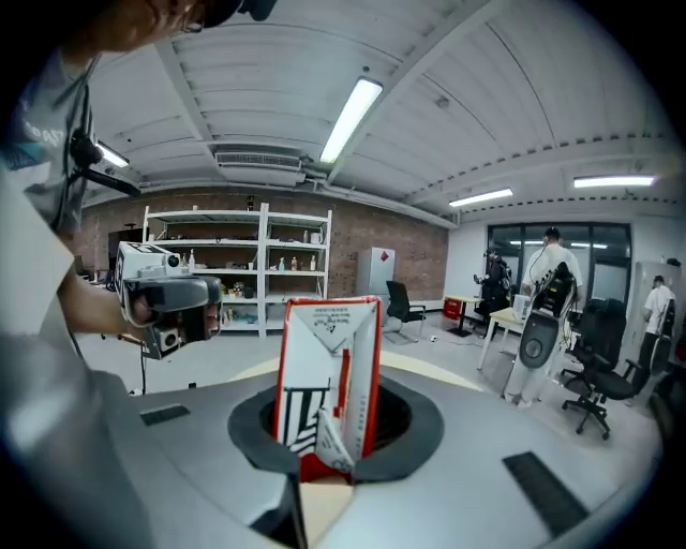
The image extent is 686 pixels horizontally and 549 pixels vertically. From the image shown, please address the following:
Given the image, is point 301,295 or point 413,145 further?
point 301,295

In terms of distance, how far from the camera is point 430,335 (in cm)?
275.4

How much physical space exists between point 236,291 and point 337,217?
225.8cm

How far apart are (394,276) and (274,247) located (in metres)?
2.70

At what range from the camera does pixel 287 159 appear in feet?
6.25

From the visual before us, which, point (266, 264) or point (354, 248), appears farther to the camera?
point (354, 248)

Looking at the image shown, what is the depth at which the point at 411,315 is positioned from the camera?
2.42 metres

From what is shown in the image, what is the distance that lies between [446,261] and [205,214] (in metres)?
5.68

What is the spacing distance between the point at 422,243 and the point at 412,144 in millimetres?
2662

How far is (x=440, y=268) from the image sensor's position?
4244mm

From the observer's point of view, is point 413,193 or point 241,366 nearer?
point 241,366

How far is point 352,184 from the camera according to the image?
3037mm

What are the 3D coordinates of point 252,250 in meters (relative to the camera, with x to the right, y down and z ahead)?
(-1.538, -0.558, 2.580)

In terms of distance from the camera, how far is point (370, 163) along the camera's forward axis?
88.99 inches

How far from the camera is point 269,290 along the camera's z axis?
2772 millimetres

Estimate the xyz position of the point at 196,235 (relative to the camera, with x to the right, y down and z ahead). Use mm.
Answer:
(-2517, -824, 2210)

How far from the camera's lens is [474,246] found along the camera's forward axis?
3.48 m
